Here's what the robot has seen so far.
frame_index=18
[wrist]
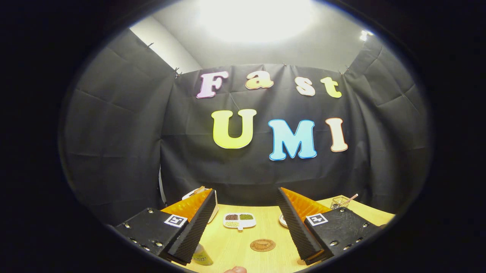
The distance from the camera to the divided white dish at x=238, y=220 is 18.6 inches.
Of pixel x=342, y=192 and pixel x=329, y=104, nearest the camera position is pixel x=342, y=192.
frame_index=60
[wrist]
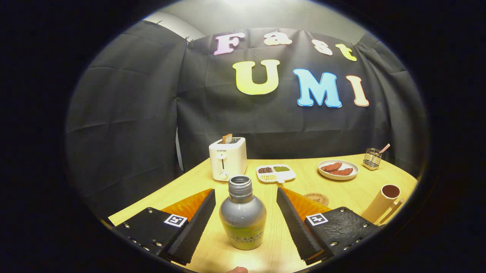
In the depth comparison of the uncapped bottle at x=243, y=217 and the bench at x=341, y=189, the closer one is the uncapped bottle.
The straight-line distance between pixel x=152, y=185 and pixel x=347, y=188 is 38.8 inches.
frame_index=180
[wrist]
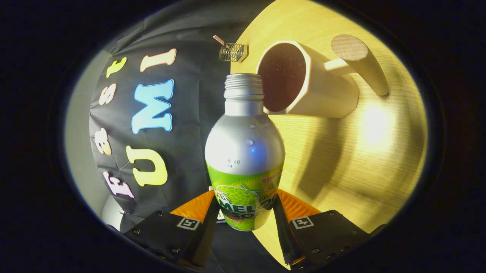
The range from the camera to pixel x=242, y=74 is 2.8 inches.
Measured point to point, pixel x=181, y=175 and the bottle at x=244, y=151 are 29.3 inches apart.
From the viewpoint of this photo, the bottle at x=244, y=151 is 2.9 inches away.
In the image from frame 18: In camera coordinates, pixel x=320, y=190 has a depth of 27.1 inches.
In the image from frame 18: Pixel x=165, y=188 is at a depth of 29.5 inches.
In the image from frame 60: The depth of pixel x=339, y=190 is 11.1 inches.
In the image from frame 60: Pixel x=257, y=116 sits 28.0 inches from the camera.
